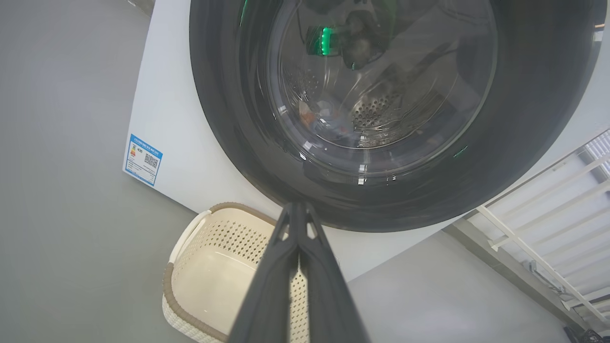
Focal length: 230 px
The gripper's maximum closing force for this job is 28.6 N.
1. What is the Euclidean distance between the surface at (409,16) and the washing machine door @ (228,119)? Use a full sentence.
The distance of the surface at (409,16) from the washing machine door @ (228,119) is about 271mm.
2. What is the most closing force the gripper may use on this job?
The gripper may use at most 28.6 N of closing force.
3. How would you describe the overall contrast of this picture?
Hazy and low in contrast
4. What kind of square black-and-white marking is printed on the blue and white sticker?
QR
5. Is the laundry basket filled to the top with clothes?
No, the basket looks empty.
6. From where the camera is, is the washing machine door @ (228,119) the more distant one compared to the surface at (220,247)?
no
